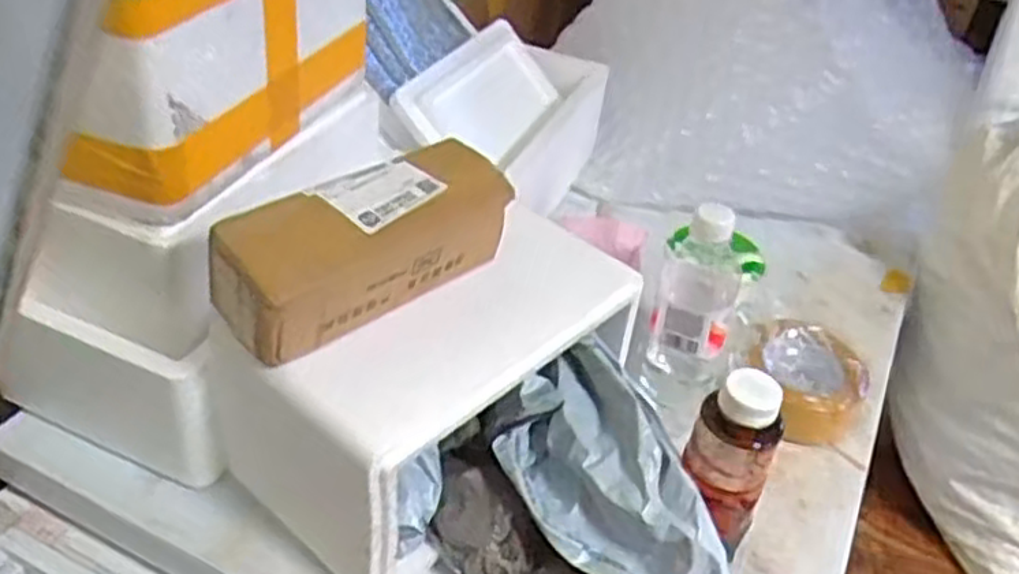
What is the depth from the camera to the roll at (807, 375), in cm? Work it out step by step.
Edges: (805, 321), (805, 445)
True size across the line of sight ≈ 11.4 cm
Apparent size = 445 − 321 = 124 px
Focal length ≈ 890 px
Depth = focal length × true size ÷ apparent size = 890 × 11.4 ÷ 124 = 81.8 cm
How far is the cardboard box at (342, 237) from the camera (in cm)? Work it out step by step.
Edges: (215, 306), (513, 187)
True size across the line of sight ≈ 22.3 cm
Apparent size = √((513 − 215)² + (306 − 187)²) = 321 px
Depth = focal length × true size ÷ apparent size = 890 × 22.3 ÷ 321 = 61.8 cm
